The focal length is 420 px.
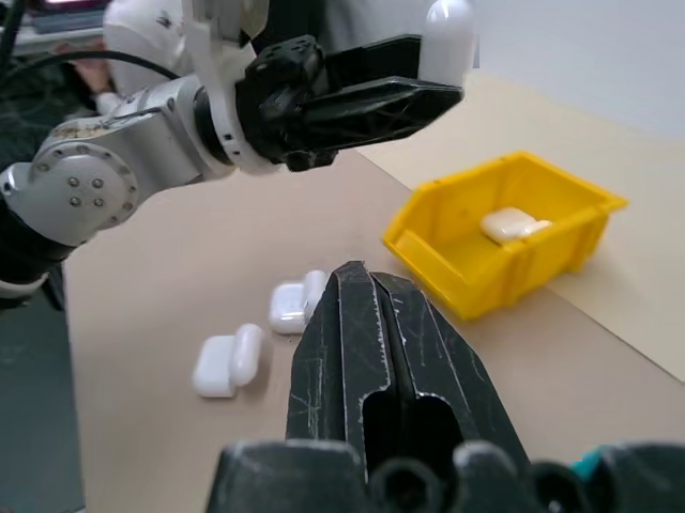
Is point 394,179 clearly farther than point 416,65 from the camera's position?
Yes

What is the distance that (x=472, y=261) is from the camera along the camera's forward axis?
0.398 meters

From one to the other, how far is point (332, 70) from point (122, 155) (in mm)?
124

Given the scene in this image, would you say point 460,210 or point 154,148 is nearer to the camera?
point 154,148

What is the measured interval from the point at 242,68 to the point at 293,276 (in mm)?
207

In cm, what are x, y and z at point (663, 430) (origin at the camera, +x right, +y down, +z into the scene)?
(20.9, 11.3, 27.0)

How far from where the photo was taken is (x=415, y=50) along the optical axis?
0.206m

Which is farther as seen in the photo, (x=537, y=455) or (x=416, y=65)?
(x=537, y=455)

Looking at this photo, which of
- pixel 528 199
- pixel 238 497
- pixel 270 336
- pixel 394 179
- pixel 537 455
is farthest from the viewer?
pixel 394 179

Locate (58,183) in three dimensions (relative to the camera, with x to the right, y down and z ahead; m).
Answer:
(-0.151, -0.039, 0.226)

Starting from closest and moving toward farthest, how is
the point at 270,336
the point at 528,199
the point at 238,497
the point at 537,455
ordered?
the point at 238,497, the point at 537,455, the point at 270,336, the point at 528,199

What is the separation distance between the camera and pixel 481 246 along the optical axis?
1.349 ft

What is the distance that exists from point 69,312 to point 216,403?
0.576ft

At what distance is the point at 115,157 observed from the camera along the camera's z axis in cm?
22.7

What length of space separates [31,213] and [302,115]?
16.4cm

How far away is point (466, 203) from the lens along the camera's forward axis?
40.5 centimetres

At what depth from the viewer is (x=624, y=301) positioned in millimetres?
354

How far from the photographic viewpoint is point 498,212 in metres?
0.427

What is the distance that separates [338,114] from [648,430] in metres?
0.278

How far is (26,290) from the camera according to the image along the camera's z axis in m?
0.266

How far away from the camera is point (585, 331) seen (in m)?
0.331

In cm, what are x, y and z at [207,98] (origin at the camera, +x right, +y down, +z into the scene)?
(-6.9, -8.3, 22.3)

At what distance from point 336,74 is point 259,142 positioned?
2.31 inches
